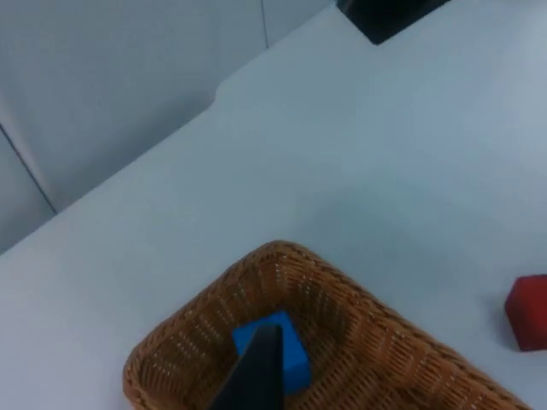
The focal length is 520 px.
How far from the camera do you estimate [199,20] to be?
27.26 inches

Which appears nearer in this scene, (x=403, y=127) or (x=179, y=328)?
(x=179, y=328)

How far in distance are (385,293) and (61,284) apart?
33.9 centimetres

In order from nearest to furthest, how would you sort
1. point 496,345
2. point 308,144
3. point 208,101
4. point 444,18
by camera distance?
1. point 496,345
2. point 308,144
3. point 208,101
4. point 444,18

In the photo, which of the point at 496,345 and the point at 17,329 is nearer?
the point at 496,345

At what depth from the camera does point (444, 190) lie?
601mm

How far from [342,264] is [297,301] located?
2.86 inches

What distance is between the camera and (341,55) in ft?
2.64

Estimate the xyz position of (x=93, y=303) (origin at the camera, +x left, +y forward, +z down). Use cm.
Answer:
(18.9, 54.2, 9.1)

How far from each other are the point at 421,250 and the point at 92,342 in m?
0.34

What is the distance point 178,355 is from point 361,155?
1.117ft

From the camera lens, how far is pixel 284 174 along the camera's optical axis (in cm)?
64.4

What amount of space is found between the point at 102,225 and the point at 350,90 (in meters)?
0.38

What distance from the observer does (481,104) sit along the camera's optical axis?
2.282 ft

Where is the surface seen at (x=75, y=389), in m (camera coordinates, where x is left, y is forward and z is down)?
(0.184, 0.482, 0.159)

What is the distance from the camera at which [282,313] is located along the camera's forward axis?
17.48 inches

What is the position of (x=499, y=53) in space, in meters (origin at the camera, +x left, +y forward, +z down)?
(-0.323, 0.769, -0.235)

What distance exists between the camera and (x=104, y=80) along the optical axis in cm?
62.3

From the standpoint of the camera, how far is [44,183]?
0.63m

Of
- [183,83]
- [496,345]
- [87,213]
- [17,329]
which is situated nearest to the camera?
[496,345]

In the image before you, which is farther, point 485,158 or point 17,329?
point 485,158

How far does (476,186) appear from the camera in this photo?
1.969 ft

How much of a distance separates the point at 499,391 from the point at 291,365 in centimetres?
15.3
